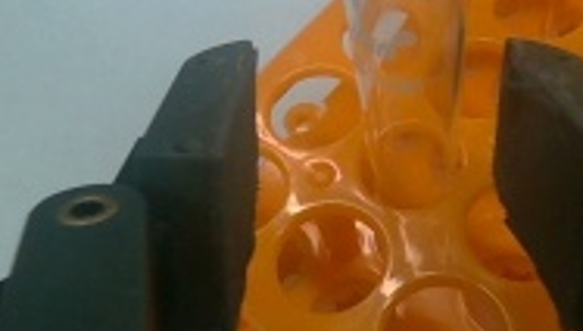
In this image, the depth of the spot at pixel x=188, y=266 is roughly 7.7cm.
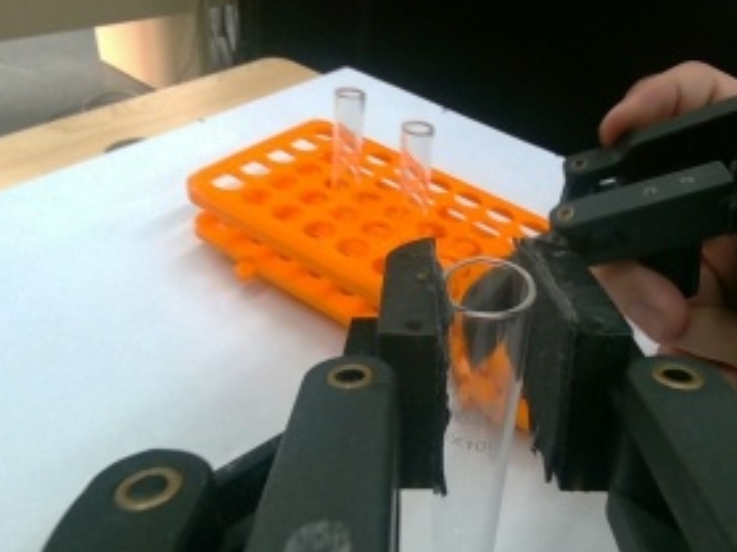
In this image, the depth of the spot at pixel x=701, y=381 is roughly 6.8cm.
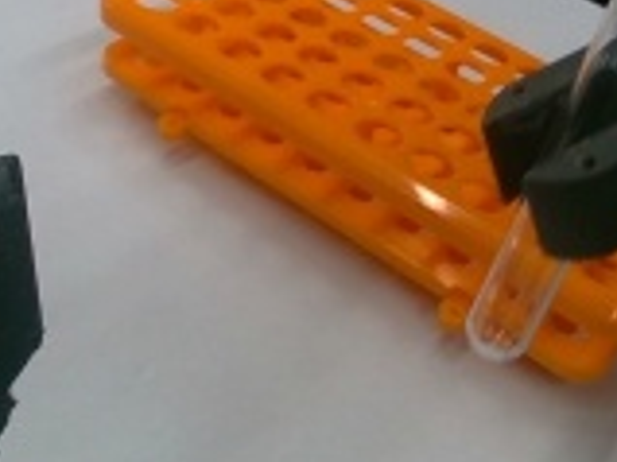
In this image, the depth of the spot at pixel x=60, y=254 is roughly 30.2cm.
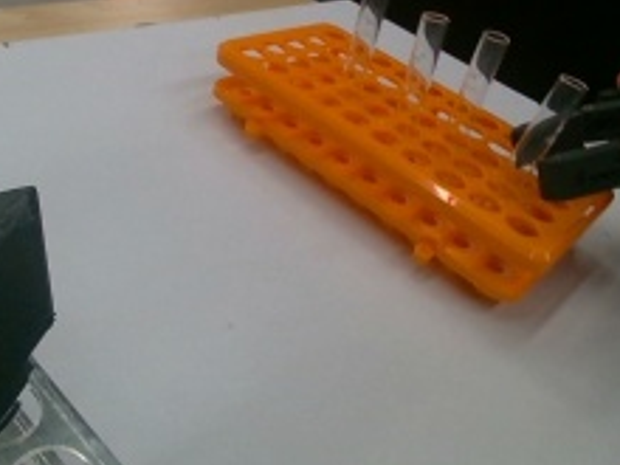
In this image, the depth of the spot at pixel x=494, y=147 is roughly 38.8cm.
